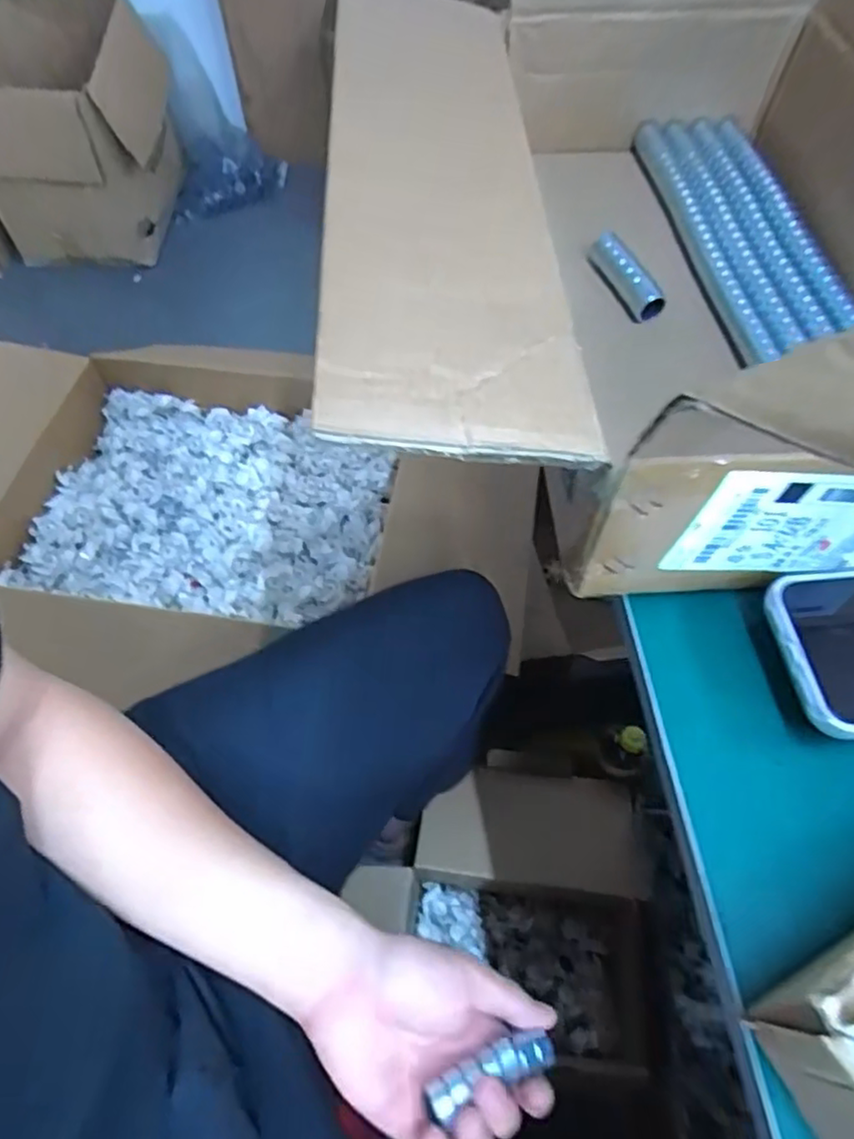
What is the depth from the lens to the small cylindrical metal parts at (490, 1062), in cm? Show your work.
Edge pixels: (426, 1110), (551, 1039)
Physical span across the view: about 7.9 cm
Span in pixels = sqrt((551 - 426)^2 + (1110 - 1039)^2) = 144 px
Focal length: about 650 px
Distance from the camera = focal length * physical span / span in pixels = 650 * 7.9 / 144 = 35.7 cm
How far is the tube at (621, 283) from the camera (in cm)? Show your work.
Edge pixels: (597, 238), (656, 317)
Physical span across the view: about 7.1 cm
Span in pixels = sqrt((656 - 597)^2 + (317 - 238)^2) = 99 px
Distance from the camera = focal length * physical span / span in pixels = 650 * 7.1 / 99 = 46.6 cm
